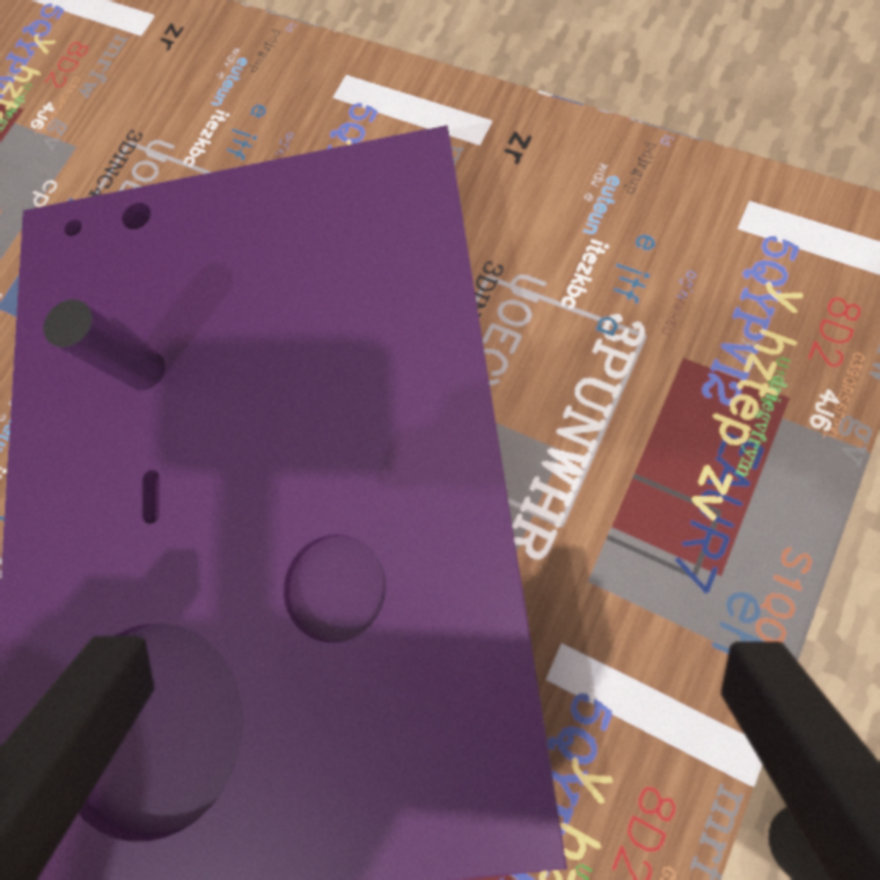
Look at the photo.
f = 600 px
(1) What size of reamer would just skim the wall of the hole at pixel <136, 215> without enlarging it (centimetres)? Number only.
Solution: 1.0
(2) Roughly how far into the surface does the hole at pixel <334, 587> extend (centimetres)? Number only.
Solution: 0.5
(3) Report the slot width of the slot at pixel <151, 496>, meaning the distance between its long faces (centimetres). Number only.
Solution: 0.5
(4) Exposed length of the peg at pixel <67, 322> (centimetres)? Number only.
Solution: 3.4
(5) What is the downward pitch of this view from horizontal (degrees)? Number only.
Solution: 74
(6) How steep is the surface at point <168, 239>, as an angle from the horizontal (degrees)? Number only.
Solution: 0
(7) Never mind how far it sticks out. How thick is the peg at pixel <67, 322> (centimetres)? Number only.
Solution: 1.4
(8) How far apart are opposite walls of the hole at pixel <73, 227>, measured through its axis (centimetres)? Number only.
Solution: 0.6
